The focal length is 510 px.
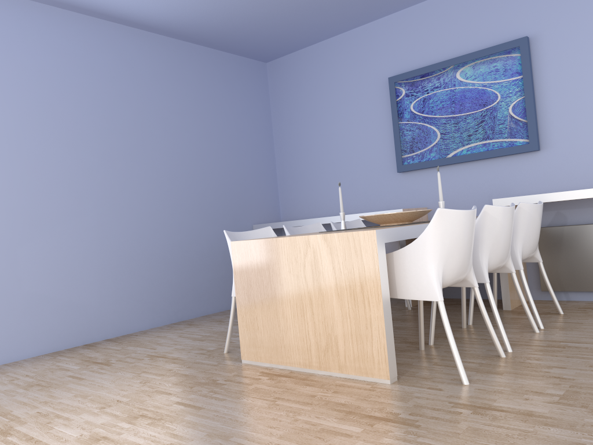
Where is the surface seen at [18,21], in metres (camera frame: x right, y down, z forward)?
(-2.09, -1.51, 3.87)

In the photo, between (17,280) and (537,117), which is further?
(537,117)

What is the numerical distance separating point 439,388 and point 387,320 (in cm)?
37

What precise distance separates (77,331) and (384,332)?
2713mm

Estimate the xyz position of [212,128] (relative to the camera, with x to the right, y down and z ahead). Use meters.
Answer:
(-0.86, -0.96, 5.24)

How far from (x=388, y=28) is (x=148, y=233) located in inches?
116

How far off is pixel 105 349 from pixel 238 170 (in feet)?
7.84

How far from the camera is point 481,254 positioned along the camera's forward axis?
9.31 ft

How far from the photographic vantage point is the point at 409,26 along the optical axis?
476 centimetres

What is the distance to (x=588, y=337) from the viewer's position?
2.87 metres

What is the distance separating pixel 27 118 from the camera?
3.87 metres

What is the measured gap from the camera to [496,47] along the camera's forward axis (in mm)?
4192

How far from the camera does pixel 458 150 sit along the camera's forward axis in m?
4.45

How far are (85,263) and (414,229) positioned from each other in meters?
2.74

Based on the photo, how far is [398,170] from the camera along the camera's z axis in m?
4.83

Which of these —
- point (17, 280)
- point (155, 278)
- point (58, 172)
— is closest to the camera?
point (17, 280)

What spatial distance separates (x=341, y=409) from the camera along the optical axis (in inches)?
83.0

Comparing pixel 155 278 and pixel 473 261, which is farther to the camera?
pixel 155 278

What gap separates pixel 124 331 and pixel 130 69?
228cm

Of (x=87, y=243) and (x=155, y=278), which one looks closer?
(x=87, y=243)

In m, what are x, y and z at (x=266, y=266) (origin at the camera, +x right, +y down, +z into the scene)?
(-0.17, 0.25, 2.86)

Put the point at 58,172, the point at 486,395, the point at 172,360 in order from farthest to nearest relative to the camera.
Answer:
the point at 58,172 > the point at 172,360 > the point at 486,395

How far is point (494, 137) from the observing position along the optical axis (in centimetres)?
424
